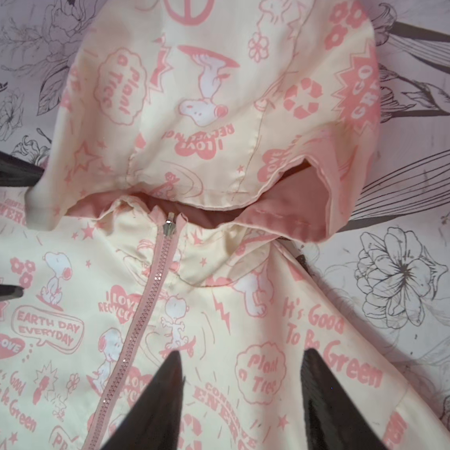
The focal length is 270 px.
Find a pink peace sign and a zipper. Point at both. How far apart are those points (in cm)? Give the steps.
Pink peace sign: pixel (189, 19), depth ~ 16.5 cm
Zipper: pixel (165, 237), depth ~ 22.7 cm
Difference in the image plane ~ 13.4 cm
Depth difference = 22.7 - 16.5 = 6.2 cm
Distance = sqrt(difference in the image plane**2 + depth difference**2) = sqrt(13.4**2 + 6.2**2) = 14.8 cm
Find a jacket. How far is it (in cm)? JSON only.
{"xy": [215, 135], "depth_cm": 20.7}
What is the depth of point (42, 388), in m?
0.26
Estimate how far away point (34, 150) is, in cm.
31.6
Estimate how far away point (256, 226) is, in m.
0.17
